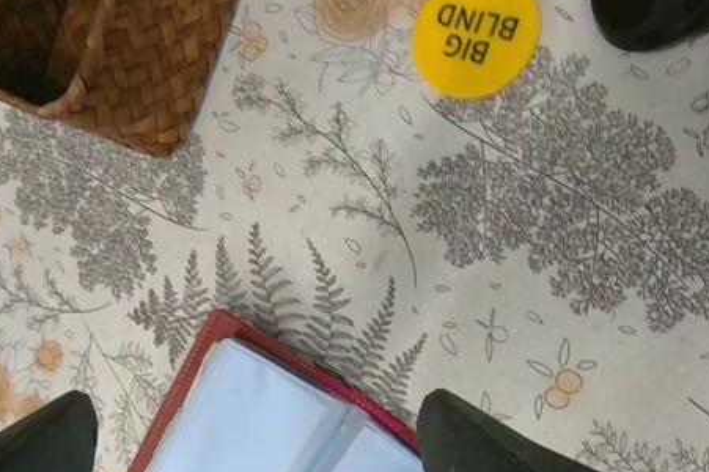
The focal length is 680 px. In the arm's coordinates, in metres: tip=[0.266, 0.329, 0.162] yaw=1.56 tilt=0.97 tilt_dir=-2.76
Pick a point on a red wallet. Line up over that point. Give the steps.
Red wallet: at (222, 328)
Spot straight below the gripper: (439, 360)
Error right in the image ~ -0.096 m
Error up in the image ~ 0.013 m
Image right, in the arm's axes = (cos(yaw), sin(yaw)) = (cos(1.56), sin(1.56)) = (0.011, 1.000)
Image up, in the arm's axes = (-sin(yaw), cos(yaw)) = (-1.000, 0.011)
Move = error right * image right + error up * image up = -0.096 * (0.011, 1.000) + 0.013 * (-1.000, 0.011) = (-0.014, -0.096) m
Goal = tip + move = (0.266, 0.329) + (-0.014, -0.096) = (0.252, 0.233) m
Distance to move = sqrt((-0.014)**2 + (-0.096)**2) = 0.097 m
Already lined up (within 0.02 m)? 0.097 >= 0.02, so no
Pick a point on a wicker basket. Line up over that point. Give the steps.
Wicker basket: at (126, 5)
Spot straight below the gripper: (439, 360)
Error right in the image ~ -0.104 m
Error up in the image ~ 0.142 m
Image right, in the arm's axes = (cos(yaw), sin(yaw)) = (cos(1.56), sin(1.56)) = (0.011, 1.000)
Image up, in the arm's axes = (-sin(yaw), cos(yaw)) = (-1.000, 0.011)
Move = error right * image right + error up * image up = -0.104 * (0.011, 1.000) + 0.142 * (-1.000, 0.011) = (-0.143, -0.102) m
Goal = tip + move = (0.266, 0.329) + (-0.143, -0.102) = (0.123, 0.227) m
Distance to move = sqrt((-0.143)**2 + (-0.102)**2) = 0.176 m
Already lined up (within 0.02 m)? 0.176 >= 0.02, so no
